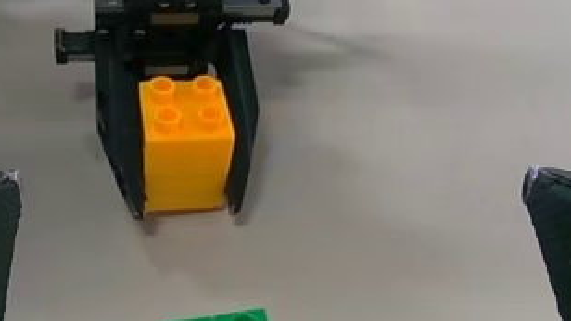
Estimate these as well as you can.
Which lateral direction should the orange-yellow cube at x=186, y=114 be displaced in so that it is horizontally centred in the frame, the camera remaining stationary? right
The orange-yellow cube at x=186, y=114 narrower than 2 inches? yep
